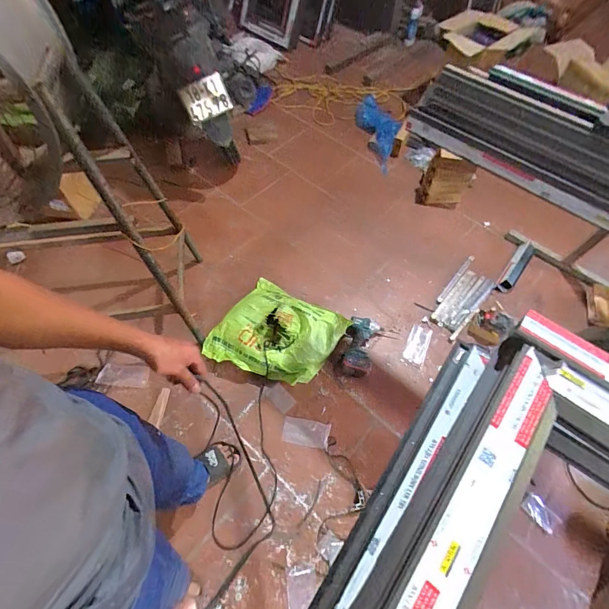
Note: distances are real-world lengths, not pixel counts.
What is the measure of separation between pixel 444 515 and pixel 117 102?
2.338m

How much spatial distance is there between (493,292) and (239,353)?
123.3 cm

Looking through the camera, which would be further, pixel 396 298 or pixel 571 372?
pixel 396 298

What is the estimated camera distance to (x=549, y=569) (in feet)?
3.661

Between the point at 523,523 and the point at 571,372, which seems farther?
the point at 523,523

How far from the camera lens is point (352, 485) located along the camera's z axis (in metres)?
1.194

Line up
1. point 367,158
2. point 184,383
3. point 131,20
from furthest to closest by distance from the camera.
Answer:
point 367,158 → point 131,20 → point 184,383

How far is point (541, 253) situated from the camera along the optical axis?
70.12 inches

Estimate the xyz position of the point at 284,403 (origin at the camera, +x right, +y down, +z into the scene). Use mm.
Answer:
(-76, 377, 1315)

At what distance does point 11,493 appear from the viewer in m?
0.244

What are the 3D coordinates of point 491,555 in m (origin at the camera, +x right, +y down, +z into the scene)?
(0.594, 0.800, 1.095)

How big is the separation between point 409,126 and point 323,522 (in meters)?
1.208

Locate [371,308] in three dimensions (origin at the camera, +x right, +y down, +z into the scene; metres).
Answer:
(0.309, 0.017, 1.579)

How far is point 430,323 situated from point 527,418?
115.5 centimetres

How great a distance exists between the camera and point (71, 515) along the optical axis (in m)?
0.284

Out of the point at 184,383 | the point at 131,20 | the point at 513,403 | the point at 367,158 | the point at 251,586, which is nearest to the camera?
the point at 513,403

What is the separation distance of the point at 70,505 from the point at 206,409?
1.049 meters

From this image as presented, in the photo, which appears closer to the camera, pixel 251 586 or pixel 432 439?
pixel 432 439

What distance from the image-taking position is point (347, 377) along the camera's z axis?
4.484ft

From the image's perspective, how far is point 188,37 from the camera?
4.165 feet

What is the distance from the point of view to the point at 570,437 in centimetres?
45.8

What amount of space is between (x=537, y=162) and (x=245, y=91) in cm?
123.5

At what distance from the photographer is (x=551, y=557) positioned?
1134mm
